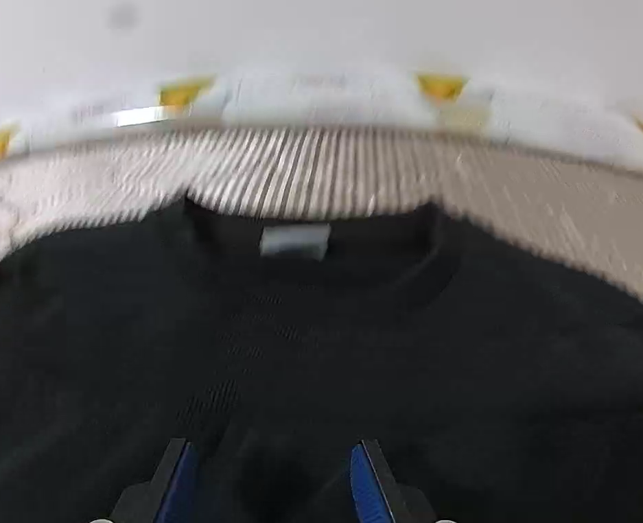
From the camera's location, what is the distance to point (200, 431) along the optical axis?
143mm

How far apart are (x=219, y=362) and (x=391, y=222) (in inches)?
4.71

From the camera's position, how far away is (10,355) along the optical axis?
17.1 centimetres

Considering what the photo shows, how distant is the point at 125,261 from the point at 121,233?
0.101 ft

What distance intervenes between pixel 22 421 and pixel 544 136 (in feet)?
1.431

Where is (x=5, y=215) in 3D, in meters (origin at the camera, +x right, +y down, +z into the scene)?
(-0.287, -0.058, 0.314)

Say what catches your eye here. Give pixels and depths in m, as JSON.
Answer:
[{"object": "black sweater", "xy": [264, 342], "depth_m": 0.175}]

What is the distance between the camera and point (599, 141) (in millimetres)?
337

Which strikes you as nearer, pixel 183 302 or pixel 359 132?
pixel 183 302

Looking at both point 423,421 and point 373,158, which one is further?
point 373,158

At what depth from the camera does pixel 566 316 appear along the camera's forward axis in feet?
0.579

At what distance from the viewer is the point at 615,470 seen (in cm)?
11.8

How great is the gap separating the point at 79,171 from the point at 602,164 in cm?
50.1

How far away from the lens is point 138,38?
1.222ft

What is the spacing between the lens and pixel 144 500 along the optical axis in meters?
0.076

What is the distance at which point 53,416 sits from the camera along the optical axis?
5.76 inches

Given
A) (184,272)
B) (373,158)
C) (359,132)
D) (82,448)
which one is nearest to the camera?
(82,448)

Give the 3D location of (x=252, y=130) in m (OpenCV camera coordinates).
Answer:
(-0.059, -0.122, 0.373)
